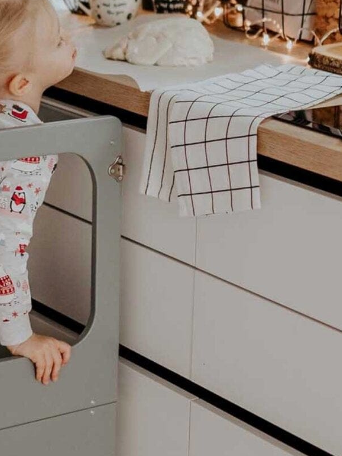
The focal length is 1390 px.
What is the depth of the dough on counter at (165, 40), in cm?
212.1
